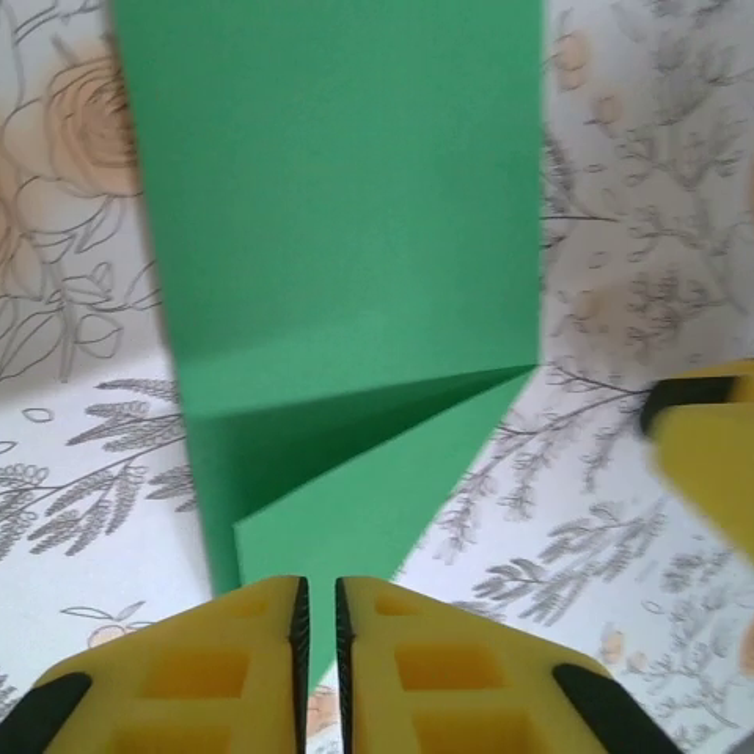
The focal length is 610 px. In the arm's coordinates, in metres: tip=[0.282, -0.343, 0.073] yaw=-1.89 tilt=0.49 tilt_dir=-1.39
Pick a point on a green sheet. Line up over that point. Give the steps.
Green sheet: at (340, 236)
Where the gripper would land: (215, 474)
Gap right in the picture ≈ 0.033 m
Gap up in the picture ≈ 0.055 m
Picture right, in the arm's axes = (cos(yaw), sin(yaw)) = (cos(-1.89), sin(-1.89)) = (-0.314, -0.949)
Picture up, in the arm's axes = (-sin(yaw), cos(yaw)) = (0.949, -0.314)
Move = gap right × picture right + gap up × picture up = 0.033 × (-0.314, -0.949) + 0.055 × (0.949, -0.314) = (0.042, -0.049) m
Target = tip + move = (0.282, -0.343) + (0.042, -0.049) = (0.324, -0.392) m
Length of the move = √(0.042² + (-0.049)²) = 0.065 m
Lined up before the move (within 0.02 m)? 0.065 ≥ 0.02, so no
